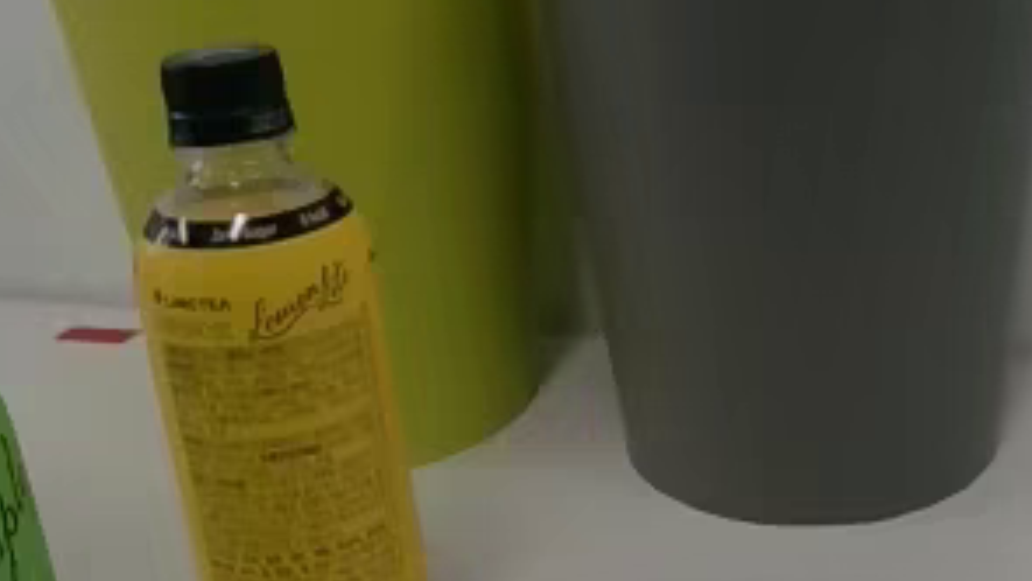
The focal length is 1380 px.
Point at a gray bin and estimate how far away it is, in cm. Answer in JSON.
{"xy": [802, 162], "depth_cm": 45.2}
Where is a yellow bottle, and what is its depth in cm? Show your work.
Pixel: (260, 309)
Edge pixels: (171, 427), (388, 391)
Apparent size = √((388 - 171)² + (427 - 391)²) = 220 px
Real size ≈ 5.7 cm
Depth = focal length · real size / apparent size = 1380 · 5.7 / 220 = 35.8 cm
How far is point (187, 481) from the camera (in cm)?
37.2
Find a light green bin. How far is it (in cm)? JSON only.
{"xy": [407, 43], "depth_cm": 50.5}
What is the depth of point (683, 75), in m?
0.446
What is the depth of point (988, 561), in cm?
48.8
